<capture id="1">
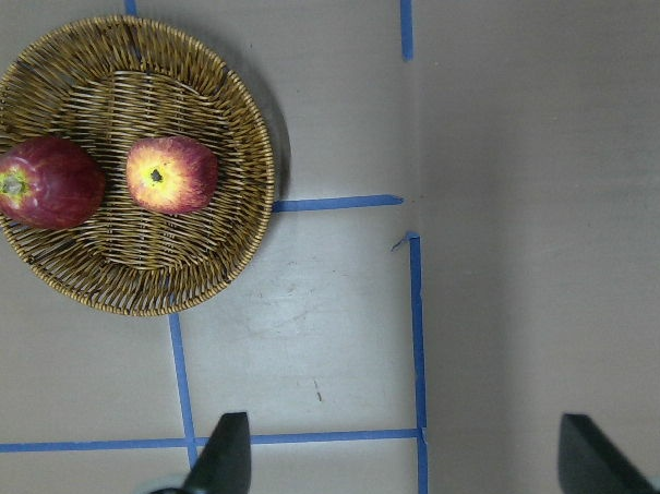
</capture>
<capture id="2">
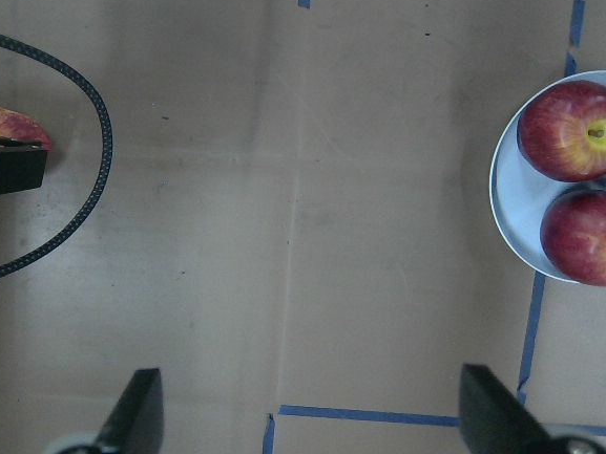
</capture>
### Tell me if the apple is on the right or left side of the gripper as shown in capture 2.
Right

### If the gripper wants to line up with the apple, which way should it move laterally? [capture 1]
Left

